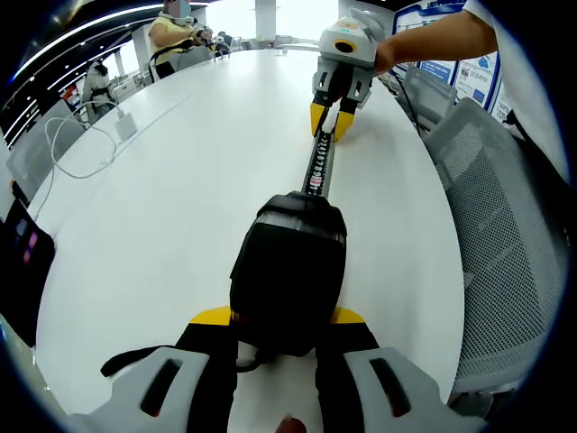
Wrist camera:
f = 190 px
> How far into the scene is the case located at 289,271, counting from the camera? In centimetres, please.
I'd estimate 6.8 cm.
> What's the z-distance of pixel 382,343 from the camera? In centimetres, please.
Looks like 11.7 cm.
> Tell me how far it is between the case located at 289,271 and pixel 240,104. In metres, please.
It comes to 0.402 m.
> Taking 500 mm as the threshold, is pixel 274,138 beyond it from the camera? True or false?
false
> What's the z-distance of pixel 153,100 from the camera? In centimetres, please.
Around 46.1 cm.
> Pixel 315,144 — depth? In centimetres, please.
I'd say 23.4 cm.
